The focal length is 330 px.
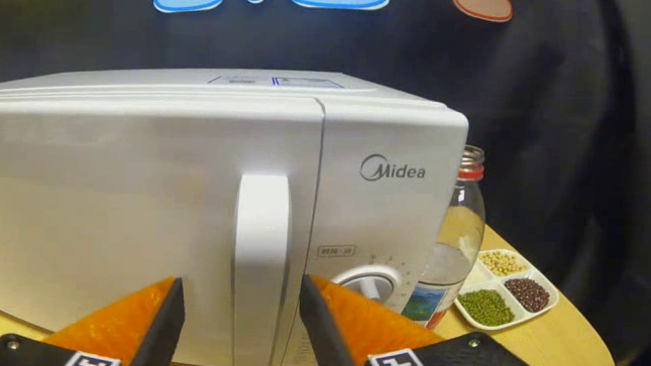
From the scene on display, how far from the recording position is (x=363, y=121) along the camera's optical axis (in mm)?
125

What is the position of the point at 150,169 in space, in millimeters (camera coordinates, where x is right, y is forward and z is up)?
(-68, 118, 5)

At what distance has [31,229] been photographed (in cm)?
12.2

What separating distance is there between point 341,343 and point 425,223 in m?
0.080

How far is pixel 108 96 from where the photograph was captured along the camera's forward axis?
0.368ft

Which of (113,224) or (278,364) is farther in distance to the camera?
(278,364)

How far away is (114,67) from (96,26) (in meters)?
0.090

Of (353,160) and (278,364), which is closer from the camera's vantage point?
(353,160)

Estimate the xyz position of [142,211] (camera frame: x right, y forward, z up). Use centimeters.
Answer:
(-7.7, 12.6, -1.6)

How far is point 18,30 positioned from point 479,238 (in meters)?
0.743

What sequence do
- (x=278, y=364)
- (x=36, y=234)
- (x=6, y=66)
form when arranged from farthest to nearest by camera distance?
(x=6, y=66)
(x=278, y=364)
(x=36, y=234)

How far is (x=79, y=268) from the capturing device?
13.8cm

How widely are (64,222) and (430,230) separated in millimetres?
180

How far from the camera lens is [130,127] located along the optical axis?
0.108 m

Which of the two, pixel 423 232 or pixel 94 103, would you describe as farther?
pixel 423 232

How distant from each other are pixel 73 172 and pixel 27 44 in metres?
0.541

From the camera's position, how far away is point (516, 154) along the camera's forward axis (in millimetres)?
558

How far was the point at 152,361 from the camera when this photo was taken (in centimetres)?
7.9

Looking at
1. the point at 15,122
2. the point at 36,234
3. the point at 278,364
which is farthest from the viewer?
the point at 278,364

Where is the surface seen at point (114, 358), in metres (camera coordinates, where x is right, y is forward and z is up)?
(-0.056, 0.070, -0.063)

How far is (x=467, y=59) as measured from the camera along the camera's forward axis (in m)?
0.470

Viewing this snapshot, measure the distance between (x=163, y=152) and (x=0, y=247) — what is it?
0.147 meters

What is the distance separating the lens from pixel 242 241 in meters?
0.115
